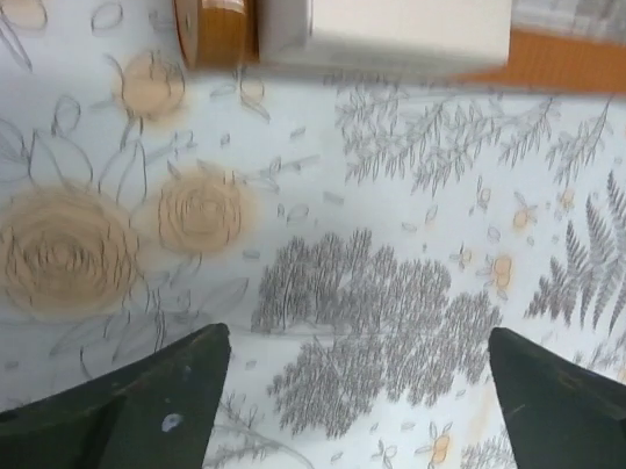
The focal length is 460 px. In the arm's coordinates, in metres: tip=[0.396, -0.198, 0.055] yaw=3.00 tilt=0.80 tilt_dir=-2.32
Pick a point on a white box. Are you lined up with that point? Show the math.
White box: at (390, 36)
Where the gripper would land if lowered straight down: (314, 309)
Gap right in the image ≈ -0.009 m, ignoring height (the point only appears right of the landing spot because of the viewpoint)
Gap up in the image ≈ 0.082 m
Image right, in the arm's axes = (cos(yaw), sin(yaw)) = (cos(3.00), sin(3.00)) = (-0.990, 0.141)
Image up, in the arm's axes = (-sin(yaw), cos(yaw)) = (-0.141, -0.990)
Move = gap right * image right + gap up * image up = -0.009 * (-0.990, 0.141) + 0.082 * (-0.141, -0.990) = (-0.003, -0.082) m
Goal = tip + move = (0.396, -0.198) + (-0.003, -0.082) = (0.393, -0.280) m
Length of the move = sqrt((-0.003)^2 + (-0.082)^2) = 0.082 m
Lined up (within 0.02 m)? 0.082 >= 0.02, so no
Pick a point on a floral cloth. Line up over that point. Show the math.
Floral cloth: at (362, 225)
Where the gripper would land if lowered straight down: (314, 309)
Gap right in the image ≈ 0.021 m
Gap up in the image ≈ 0.031 m
Image right, in the arm's axes = (cos(yaw), sin(yaw)) = (cos(3.00), sin(3.00)) = (-0.990, 0.141)
Image up, in the arm's axes = (-sin(yaw), cos(yaw)) = (-0.141, -0.990)
Move = gap right * image right + gap up * image up = 0.021 * (-0.990, 0.141) + 0.031 * (-0.141, -0.990) = (-0.025, -0.028) m
Goal = tip + move = (0.396, -0.198) + (-0.025, -0.028) = (0.371, -0.226) m
Length of the move = sqrt((-0.025)^2 + (-0.028)^2) = 0.038 m
Lined up before moving (within 0.02 m)? 0.038 >= 0.02, so no
